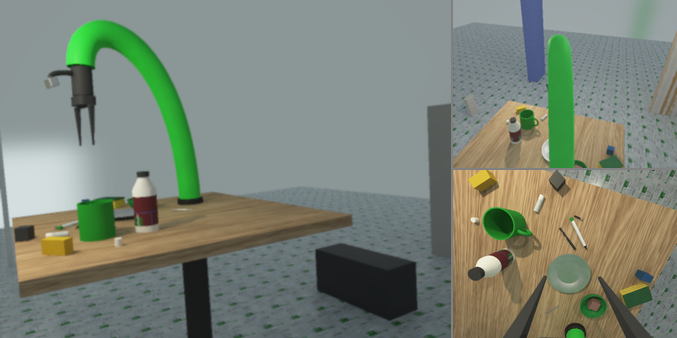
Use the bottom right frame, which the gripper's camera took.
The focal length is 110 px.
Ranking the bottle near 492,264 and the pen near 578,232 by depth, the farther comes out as the pen.
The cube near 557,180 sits 0.296 m from the camera.
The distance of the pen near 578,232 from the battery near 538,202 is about 0.147 m.
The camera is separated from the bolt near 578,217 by 0.346 m.
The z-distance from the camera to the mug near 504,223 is 0.356 m.
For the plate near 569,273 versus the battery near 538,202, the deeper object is the plate.
